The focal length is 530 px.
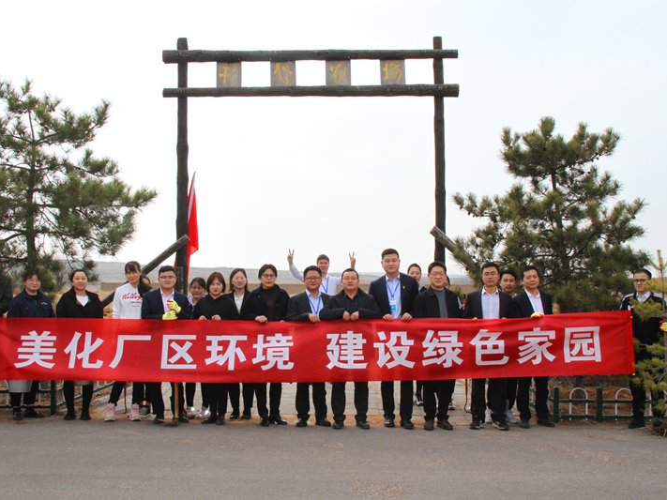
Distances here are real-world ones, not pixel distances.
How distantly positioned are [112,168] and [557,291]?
6.57 metres

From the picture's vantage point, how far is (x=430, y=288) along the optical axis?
5608 millimetres

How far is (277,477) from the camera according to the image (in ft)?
12.5

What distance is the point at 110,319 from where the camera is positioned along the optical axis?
5408 mm

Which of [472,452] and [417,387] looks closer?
[472,452]

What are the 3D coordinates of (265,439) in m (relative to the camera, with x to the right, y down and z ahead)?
(-0.60, 1.69, 4.76)

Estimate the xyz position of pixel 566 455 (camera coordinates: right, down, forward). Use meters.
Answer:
(1.90, 1.68, 4.38)

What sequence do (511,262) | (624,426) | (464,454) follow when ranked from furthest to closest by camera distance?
(511,262)
(624,426)
(464,454)

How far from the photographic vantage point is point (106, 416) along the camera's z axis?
5.43 meters

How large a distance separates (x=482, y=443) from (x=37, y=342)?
4.49 meters

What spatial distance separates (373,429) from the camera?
17.0ft

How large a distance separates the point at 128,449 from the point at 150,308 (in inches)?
60.0

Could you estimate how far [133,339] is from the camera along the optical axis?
5.44m

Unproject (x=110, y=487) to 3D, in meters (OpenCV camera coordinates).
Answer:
(-1.50, 1.59, 3.57)

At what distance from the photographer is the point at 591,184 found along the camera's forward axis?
6716 mm

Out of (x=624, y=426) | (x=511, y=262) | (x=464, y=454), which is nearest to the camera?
(x=464, y=454)

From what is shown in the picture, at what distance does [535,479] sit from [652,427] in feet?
6.80

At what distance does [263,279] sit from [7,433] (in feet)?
8.86

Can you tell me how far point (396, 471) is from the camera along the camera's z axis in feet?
13.0

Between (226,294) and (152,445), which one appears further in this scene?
(226,294)

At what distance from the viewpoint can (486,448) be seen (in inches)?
179

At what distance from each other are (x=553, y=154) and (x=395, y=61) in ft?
8.84

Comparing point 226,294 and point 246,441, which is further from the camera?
point 226,294
